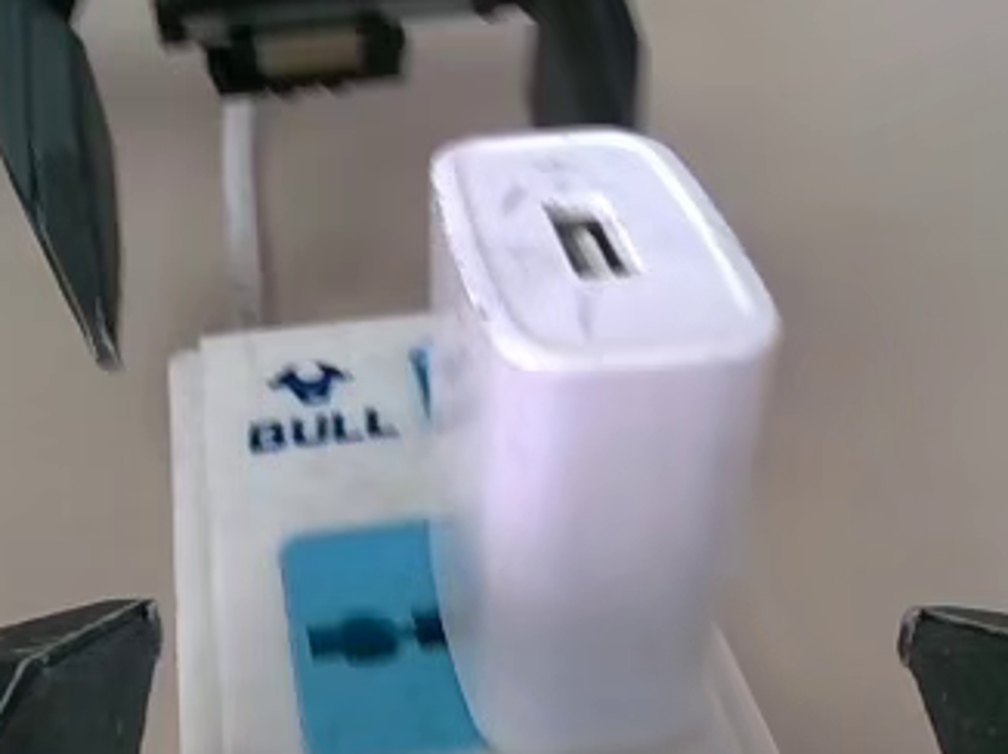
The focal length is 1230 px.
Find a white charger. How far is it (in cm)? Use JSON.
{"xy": [601, 310], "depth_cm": 10.3}
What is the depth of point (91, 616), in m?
0.092
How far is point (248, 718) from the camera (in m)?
0.125
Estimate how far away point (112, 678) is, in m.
0.091
